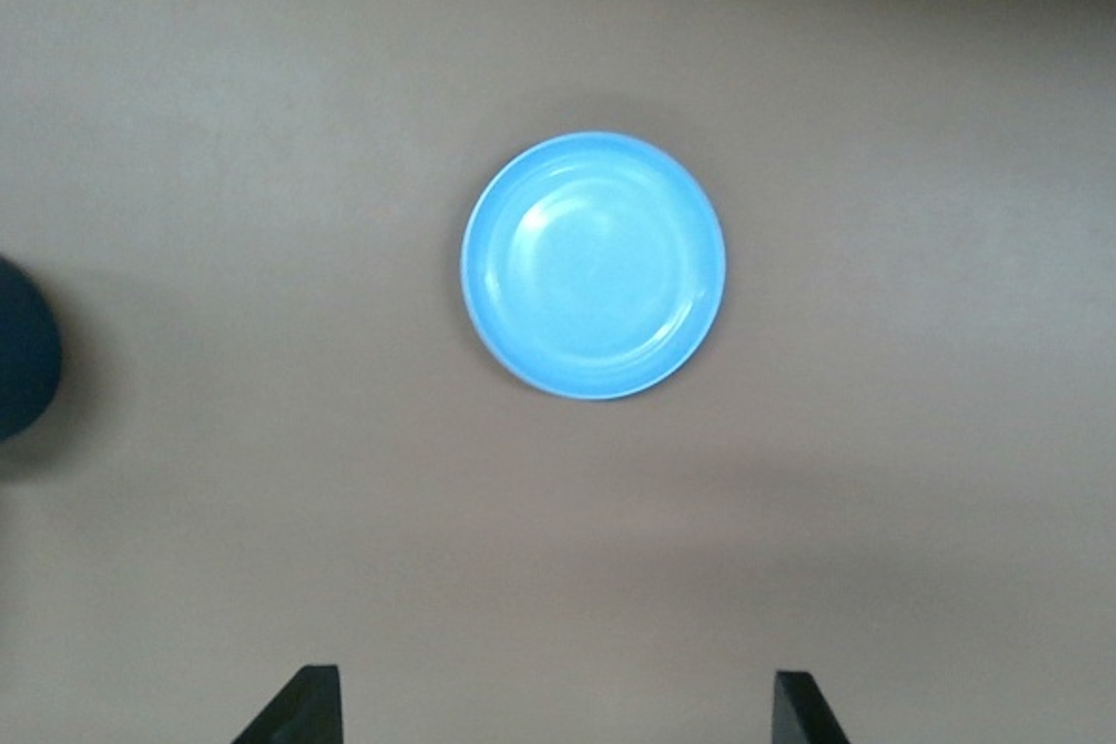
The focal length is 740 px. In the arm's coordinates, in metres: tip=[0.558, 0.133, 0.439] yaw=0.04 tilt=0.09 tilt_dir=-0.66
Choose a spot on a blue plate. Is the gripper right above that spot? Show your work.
Blue plate: pixel (593, 266)
Going straight down, the gripper lands at: (556, 396)
Offset right in the picture: about 0.031 m
Offset up in the picture: about 0.103 m
Picture right, in the arm's axes = (cos(yaw), sin(yaw)) = (cos(0.04), sin(0.04)) = (0.999, 0.040)
Picture up, in the arm's axes = (-sin(yaw), cos(yaw)) = (-0.040, 0.999)
Move = offset right * picture right + offset up * picture up = 0.031 * (0.999, 0.040) + 0.103 * (-0.040, 0.999) = (0.027, 0.104) m
New position = tip + move = (0.558, 0.133) + (0.027, 0.104) = (0.585, 0.237) m
Distance to move = sqrt(0.027^2 + 0.104^2) = 0.107 m
Lined up (within 0.02 m)? 0.107 >= 0.02, so no
